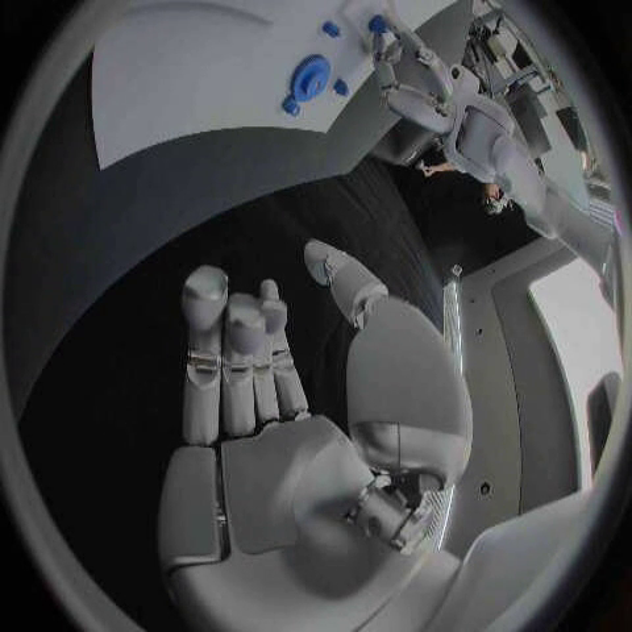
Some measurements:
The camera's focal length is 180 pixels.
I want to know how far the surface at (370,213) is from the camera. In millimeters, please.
around 1543 mm
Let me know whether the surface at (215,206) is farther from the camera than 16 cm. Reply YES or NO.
YES
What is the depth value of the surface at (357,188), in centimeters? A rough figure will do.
around 148 cm
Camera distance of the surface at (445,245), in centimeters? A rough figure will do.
around 274 cm
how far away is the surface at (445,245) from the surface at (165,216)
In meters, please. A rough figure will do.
around 3.90 m
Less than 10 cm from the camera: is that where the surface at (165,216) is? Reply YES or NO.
NO
